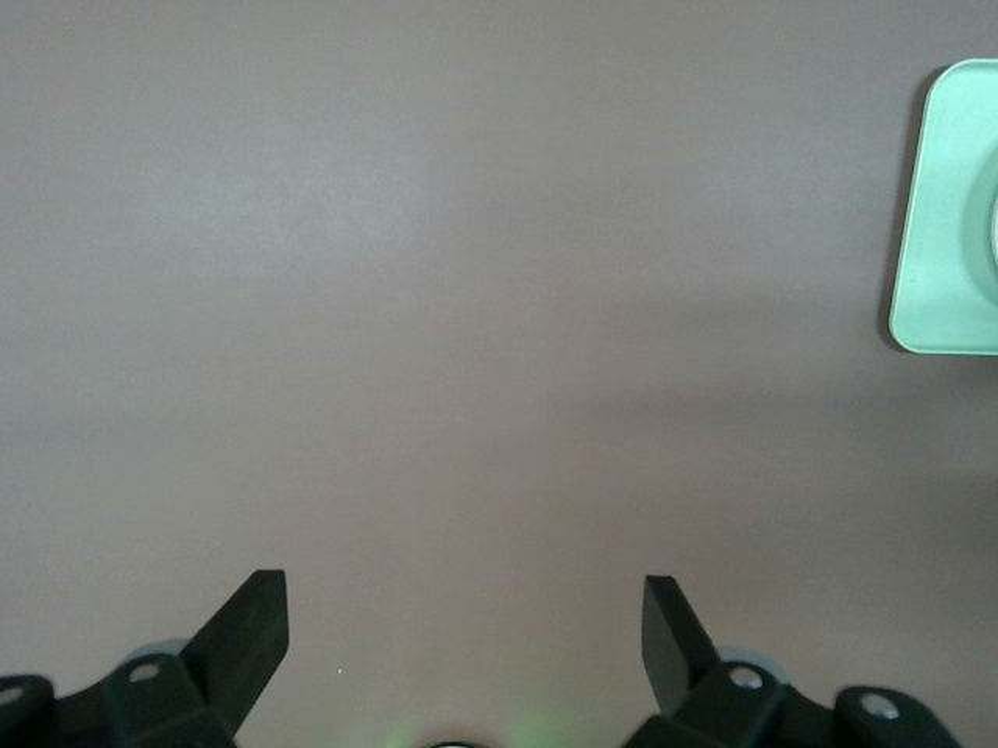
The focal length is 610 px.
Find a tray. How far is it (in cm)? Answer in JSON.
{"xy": [944, 307], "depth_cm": 58.9}
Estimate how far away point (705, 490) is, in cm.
63.3
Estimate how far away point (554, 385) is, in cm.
61.1
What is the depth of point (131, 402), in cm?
61.9
